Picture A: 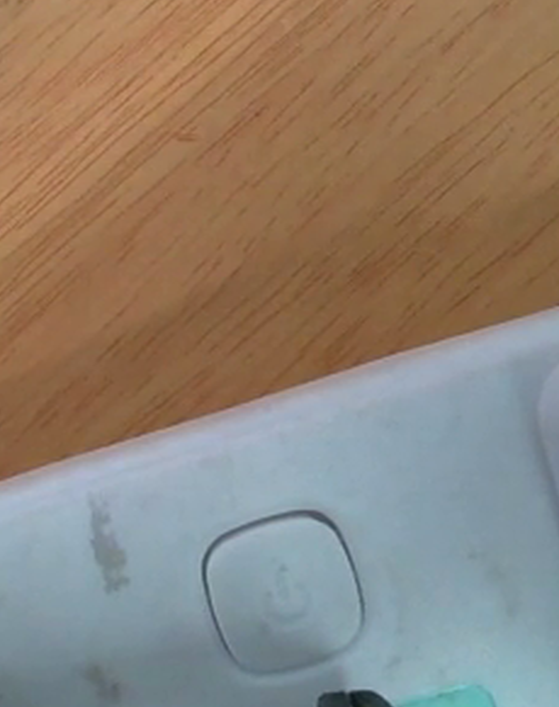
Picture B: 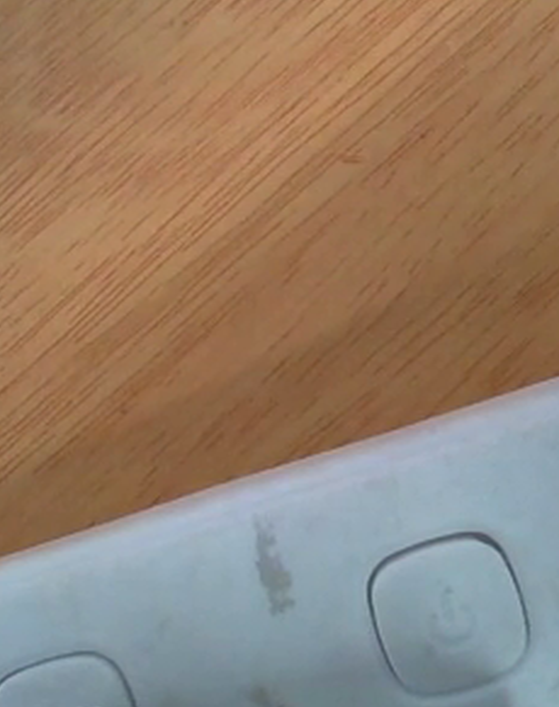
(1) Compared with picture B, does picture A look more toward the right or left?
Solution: right
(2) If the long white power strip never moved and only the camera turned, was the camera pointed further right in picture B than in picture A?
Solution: no
